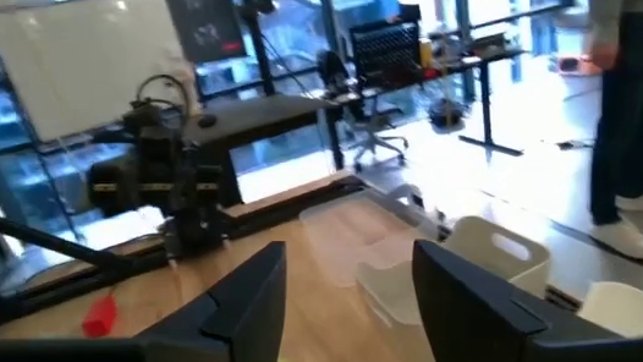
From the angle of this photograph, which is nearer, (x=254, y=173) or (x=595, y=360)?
(x=595, y=360)

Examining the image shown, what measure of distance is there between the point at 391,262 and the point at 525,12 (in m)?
4.733

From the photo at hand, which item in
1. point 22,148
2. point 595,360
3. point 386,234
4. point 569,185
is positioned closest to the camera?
point 595,360

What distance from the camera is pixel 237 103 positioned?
163.3cm

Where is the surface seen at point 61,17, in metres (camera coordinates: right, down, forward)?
(-1.806, -1.133, 2.727)

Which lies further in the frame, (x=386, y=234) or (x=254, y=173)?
(x=254, y=173)

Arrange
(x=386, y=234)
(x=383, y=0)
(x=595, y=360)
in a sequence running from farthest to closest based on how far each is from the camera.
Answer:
(x=383, y=0), (x=386, y=234), (x=595, y=360)

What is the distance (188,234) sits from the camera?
30.21 inches

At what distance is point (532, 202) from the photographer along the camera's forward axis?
2.511m

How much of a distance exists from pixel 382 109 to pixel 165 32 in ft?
6.209

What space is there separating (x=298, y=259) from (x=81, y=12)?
2.950 metres

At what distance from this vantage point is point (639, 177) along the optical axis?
205.5 cm

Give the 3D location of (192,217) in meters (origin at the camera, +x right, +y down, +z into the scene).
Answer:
(-0.254, 0.071, 0.775)

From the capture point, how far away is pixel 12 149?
10.161 ft

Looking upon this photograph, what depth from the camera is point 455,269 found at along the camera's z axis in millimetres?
84

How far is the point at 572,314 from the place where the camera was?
0.064 metres

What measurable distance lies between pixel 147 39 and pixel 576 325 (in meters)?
3.327

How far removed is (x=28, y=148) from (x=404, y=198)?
11.366 feet

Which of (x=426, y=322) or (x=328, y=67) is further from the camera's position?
(x=328, y=67)

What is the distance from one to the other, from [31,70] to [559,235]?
3543mm

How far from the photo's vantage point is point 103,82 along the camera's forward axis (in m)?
2.897

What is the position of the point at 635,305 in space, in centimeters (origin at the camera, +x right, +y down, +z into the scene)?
(28.4, 11.3, 35.8)

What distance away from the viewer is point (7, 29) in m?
2.662
